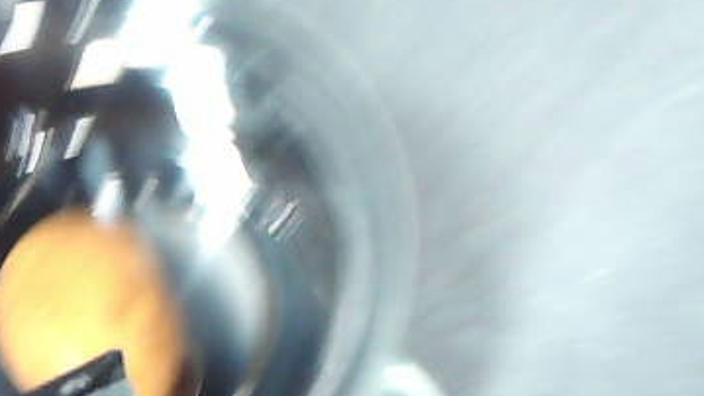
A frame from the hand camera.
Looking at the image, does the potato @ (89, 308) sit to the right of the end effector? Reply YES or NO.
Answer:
NO
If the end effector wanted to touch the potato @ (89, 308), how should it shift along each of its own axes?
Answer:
13.0cm to the left, 8.3cm down and 17.7cm forward
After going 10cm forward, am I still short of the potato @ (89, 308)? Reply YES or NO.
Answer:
YES
